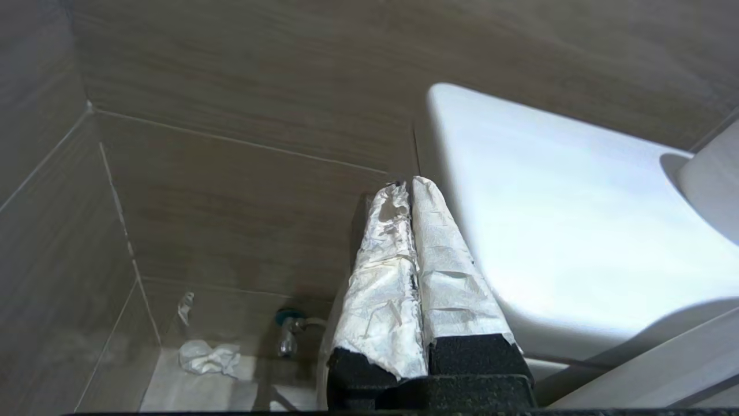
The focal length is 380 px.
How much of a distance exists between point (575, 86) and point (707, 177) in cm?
19.4

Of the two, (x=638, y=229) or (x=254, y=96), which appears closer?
(x=638, y=229)

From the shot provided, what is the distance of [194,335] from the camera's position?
28.41 inches

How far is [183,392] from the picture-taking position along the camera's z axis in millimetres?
711

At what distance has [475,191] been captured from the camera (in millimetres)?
181

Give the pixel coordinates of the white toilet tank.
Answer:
(565,231)

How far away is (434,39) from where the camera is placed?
1.145ft

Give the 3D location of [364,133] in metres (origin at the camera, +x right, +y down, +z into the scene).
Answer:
(-0.008, -0.086, 0.410)

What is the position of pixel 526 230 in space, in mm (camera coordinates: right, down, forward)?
(71, 8, 171)

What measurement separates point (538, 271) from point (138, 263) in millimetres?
575

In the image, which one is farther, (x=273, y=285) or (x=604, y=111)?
(x=273, y=285)

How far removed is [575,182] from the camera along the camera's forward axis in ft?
0.662

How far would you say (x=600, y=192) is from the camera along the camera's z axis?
0.201 meters

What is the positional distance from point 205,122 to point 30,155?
0.485 feet

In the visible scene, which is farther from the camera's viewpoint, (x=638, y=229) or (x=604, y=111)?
(x=604, y=111)

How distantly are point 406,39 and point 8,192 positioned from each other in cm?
35.9

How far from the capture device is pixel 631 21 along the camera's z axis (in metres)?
0.345

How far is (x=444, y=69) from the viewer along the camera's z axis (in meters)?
0.370
